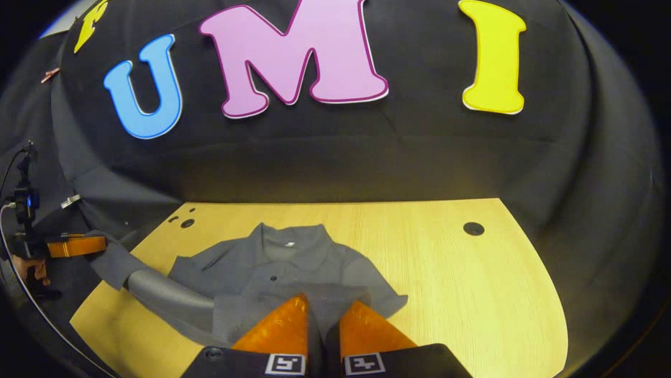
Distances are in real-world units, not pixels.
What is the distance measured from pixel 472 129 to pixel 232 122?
1.763 ft

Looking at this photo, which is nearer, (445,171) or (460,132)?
(460,132)

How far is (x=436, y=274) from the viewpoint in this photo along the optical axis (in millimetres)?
376

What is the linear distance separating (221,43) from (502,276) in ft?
2.493

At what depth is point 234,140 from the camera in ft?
1.667

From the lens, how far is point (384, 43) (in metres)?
0.334

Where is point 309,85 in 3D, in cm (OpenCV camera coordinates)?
(-4.7, -22.8, 40.4)

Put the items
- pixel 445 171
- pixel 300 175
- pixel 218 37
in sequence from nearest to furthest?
pixel 218 37, pixel 445 171, pixel 300 175

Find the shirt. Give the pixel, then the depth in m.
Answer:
(280, 273), 0.425 m

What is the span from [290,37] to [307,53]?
0.051 m

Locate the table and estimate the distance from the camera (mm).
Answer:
(474, 289), 322 mm

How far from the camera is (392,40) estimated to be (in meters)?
0.328

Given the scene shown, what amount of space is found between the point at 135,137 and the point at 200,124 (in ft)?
0.858

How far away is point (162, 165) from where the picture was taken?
58.2cm

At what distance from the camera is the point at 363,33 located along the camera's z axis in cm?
32.3

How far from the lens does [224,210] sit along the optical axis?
2.222ft

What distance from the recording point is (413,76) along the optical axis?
373 millimetres

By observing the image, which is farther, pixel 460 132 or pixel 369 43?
pixel 460 132

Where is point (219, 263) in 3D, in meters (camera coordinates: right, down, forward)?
(-0.265, 0.197, 0.459)
